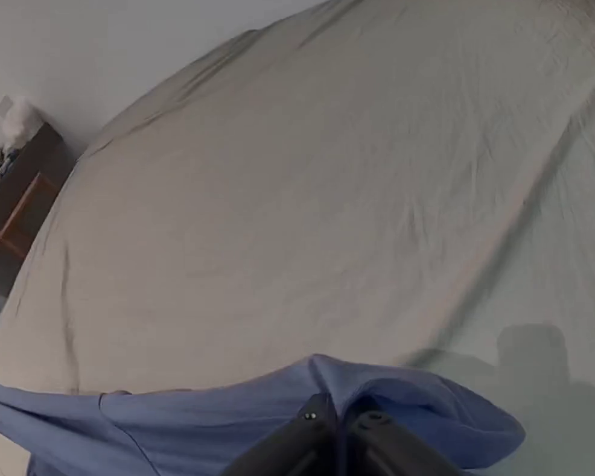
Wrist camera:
Q: What depth does the camera see point [148, 336] at? (in mm) Spell it out.
A: four hundred thirty-four millimetres
Q: Work out how far point [569, 84] is from the camera's viewpoint. (in mm) Spell it out.
A: three hundred twenty-six millimetres
Q: camera to point [484, 12] distance pls
(in mm) Spell it out.
A: five hundred twenty-one millimetres
Q: Is point [302, 193] set back farther from the camera than point [507, 380]? Write 1 for yes and 0 for no.
A: 1
Q: Depth of point [101, 149] from the viewer? (in mm) Spell it out.
A: one thousand two hundred twenty-five millimetres
Q: I need the actual distance from point [507, 380] to point [489, 361], not the on-screen one. (in mm) Spell it out.
A: twenty-one millimetres
